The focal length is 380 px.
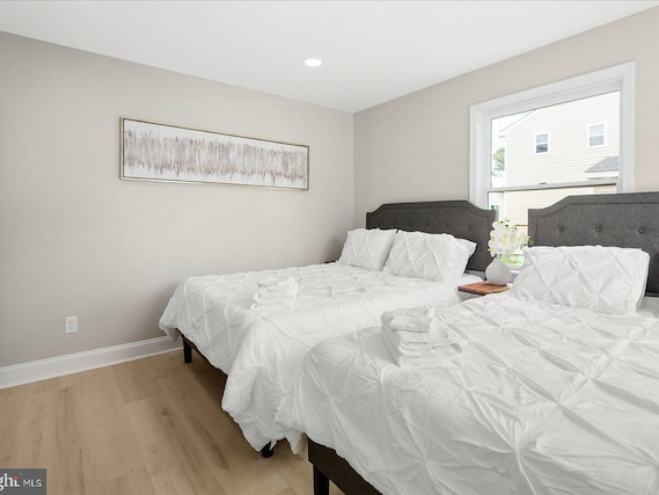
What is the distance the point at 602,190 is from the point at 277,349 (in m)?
2.46

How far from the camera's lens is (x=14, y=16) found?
240 cm

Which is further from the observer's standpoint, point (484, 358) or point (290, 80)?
point (290, 80)

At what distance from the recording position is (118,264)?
10.1 feet

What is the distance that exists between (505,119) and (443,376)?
2746 millimetres

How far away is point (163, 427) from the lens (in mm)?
2139

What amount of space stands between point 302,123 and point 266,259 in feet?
4.99

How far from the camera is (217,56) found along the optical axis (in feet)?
9.71

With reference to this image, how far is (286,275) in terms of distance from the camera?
3.10 m

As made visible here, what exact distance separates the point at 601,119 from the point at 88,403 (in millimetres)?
3916

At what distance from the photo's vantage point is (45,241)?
2788mm

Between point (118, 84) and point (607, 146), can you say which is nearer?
point (607, 146)

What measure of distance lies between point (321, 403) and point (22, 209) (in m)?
2.67

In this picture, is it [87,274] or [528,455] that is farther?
[87,274]

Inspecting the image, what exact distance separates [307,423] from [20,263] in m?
2.56

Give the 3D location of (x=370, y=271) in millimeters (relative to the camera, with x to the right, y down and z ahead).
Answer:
(357, 212, 3269)

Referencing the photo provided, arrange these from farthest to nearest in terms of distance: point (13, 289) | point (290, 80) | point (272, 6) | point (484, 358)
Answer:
point (290, 80), point (13, 289), point (272, 6), point (484, 358)

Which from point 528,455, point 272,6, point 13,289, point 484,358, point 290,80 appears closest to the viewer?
point 528,455

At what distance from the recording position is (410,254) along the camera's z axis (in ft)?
10.1

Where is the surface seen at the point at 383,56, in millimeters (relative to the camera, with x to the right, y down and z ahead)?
(431, -1505, 2945)

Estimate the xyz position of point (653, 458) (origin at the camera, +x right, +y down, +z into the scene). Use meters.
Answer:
(0.67, 0.43, 0.76)

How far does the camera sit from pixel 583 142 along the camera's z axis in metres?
2.68

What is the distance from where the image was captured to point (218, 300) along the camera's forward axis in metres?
2.30
